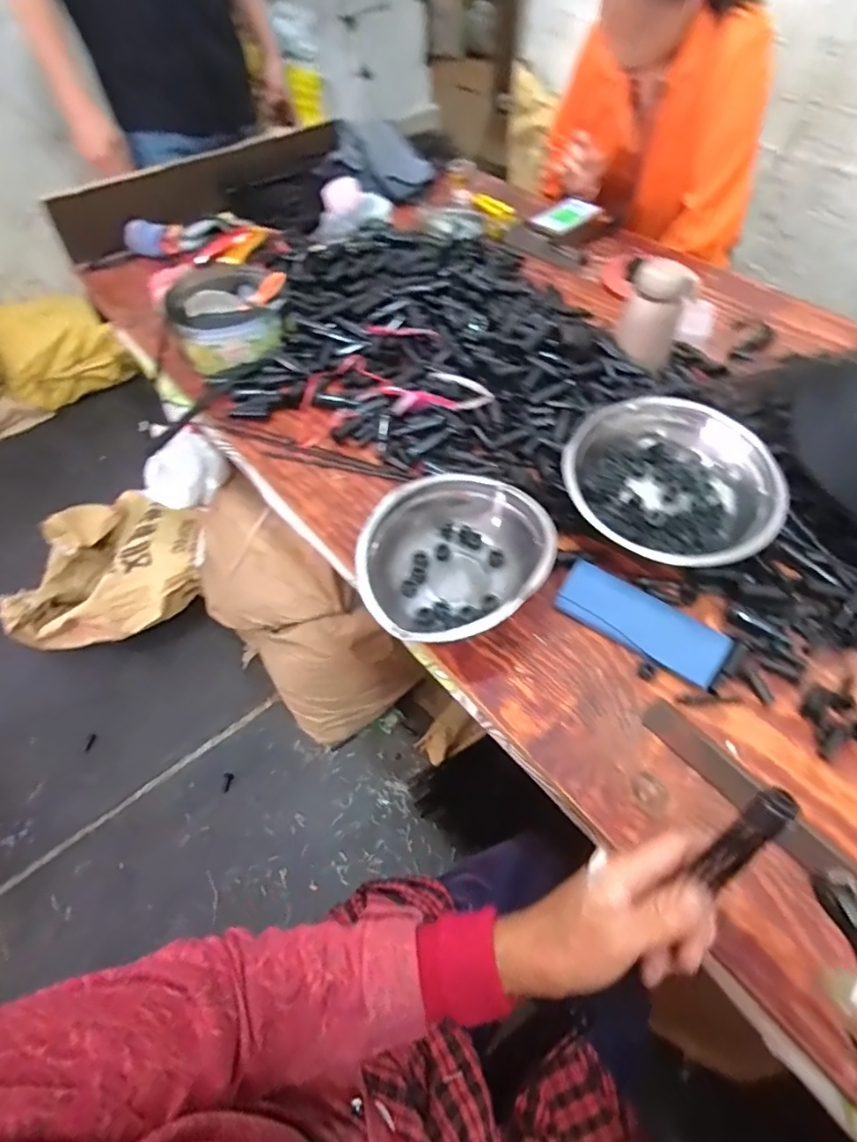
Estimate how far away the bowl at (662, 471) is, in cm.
59.7
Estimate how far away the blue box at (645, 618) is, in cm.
55.1
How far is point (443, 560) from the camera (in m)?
0.545
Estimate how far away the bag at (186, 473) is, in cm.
84.2
